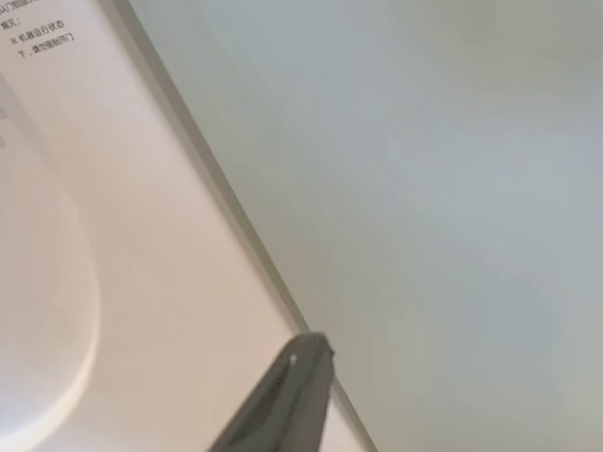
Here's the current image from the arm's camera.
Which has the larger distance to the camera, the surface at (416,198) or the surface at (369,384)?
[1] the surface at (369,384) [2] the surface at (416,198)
1
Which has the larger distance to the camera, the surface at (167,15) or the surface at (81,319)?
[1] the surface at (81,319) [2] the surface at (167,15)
1
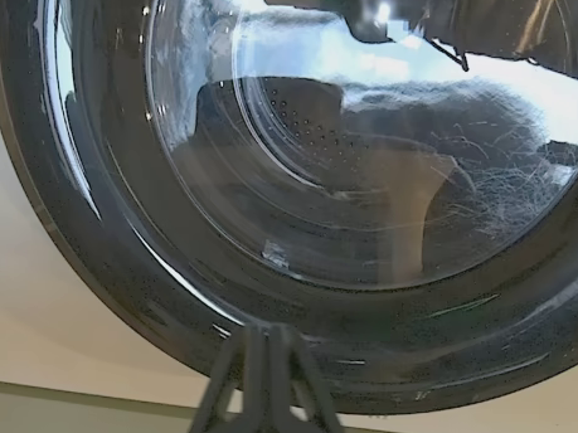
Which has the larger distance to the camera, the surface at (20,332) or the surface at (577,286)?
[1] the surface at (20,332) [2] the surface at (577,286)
1
